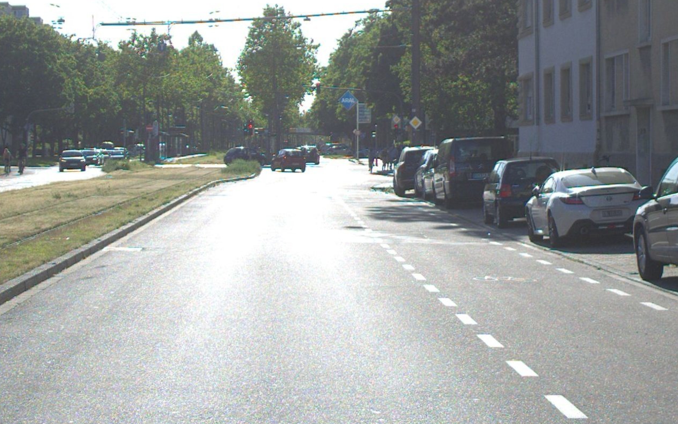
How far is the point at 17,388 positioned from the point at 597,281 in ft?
42.6

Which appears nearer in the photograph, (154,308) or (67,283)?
(154,308)

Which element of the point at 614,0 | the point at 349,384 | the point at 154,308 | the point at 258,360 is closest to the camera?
the point at 349,384

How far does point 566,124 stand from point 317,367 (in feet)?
150

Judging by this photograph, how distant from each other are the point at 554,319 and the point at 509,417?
23.8ft

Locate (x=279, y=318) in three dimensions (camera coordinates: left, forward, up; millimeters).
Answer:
(589, 17960, -1041)

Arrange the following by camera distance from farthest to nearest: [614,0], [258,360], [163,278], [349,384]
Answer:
[614,0], [163,278], [258,360], [349,384]

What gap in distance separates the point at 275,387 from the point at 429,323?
525 centimetres

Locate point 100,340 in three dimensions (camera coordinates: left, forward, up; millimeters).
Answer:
(2074, 15927, -1115)

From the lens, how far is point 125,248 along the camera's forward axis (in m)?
30.0

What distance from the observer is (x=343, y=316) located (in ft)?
60.2

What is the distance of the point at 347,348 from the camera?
15.4 meters

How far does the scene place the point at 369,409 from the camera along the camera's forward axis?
11.7 metres

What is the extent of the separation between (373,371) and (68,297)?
7.47m

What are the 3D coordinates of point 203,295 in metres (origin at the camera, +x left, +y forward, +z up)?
(1.55, 20.91, -0.95)

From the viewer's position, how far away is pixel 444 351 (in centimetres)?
1537

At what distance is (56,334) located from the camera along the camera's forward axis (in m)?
16.4

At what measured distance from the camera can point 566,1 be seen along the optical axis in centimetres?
6007

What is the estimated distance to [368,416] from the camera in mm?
11377

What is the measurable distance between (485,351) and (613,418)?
13.1 ft

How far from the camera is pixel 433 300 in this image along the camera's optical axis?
817 inches

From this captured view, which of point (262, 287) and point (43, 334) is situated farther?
point (262, 287)

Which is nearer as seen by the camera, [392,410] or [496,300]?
[392,410]
